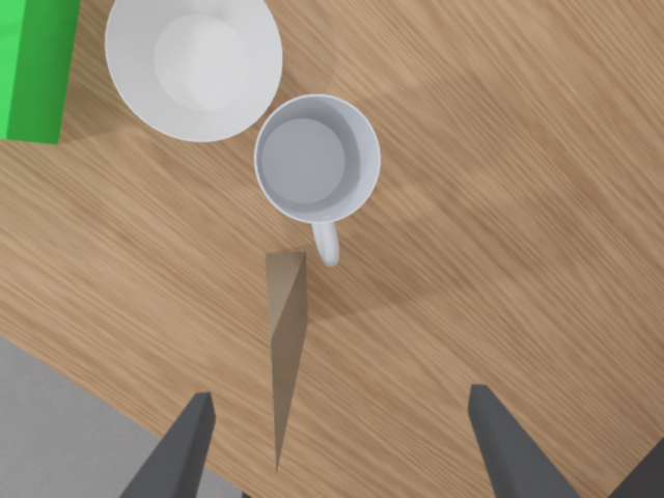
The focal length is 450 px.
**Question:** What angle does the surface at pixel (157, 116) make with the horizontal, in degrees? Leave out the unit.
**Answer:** 53

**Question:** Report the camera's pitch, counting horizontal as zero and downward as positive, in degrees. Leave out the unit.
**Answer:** 76

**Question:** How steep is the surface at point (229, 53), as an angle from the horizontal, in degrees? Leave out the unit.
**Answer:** 0

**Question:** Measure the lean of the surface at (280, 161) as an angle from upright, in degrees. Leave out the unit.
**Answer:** 90

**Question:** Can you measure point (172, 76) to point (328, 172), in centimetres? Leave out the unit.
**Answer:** 13

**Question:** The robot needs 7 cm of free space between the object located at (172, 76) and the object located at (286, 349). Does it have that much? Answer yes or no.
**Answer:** Yes

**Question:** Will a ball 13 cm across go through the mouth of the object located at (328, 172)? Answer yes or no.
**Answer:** No

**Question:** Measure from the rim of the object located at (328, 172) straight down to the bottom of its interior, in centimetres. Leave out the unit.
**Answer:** 9

